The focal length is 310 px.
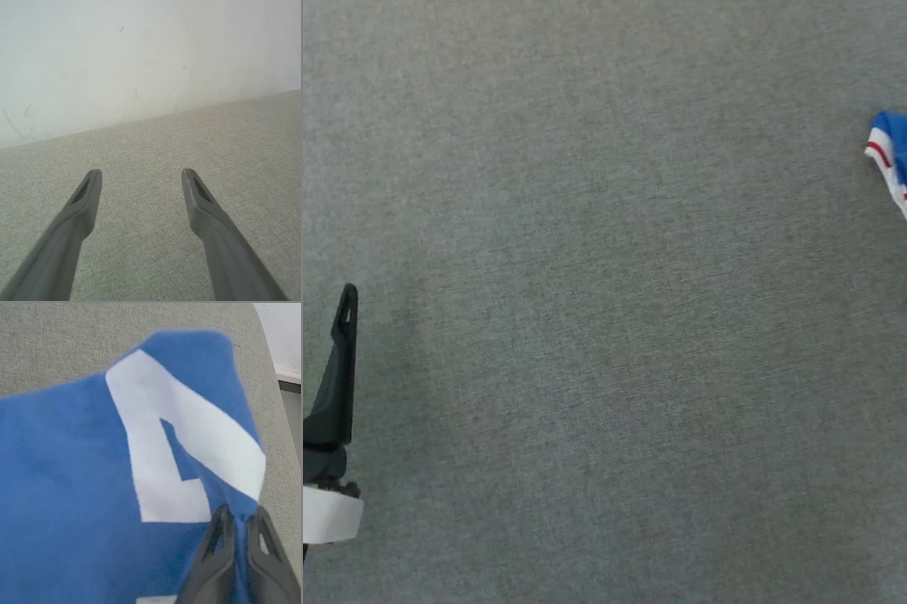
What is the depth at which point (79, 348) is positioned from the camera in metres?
0.22

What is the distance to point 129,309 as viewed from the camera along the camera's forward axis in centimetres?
25.1

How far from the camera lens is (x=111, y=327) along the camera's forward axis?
237 millimetres

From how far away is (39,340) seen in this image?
0.702ft

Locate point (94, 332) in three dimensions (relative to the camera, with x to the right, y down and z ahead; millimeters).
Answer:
(-33, -76, 231)

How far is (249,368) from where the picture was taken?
275 millimetres

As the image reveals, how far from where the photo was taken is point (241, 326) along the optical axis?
29.7cm

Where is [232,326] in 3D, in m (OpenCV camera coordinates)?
(0.074, -0.115, 0.291)

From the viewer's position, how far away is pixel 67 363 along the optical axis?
213 mm

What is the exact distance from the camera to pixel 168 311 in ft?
0.87

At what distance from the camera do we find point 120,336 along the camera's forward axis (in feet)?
0.78
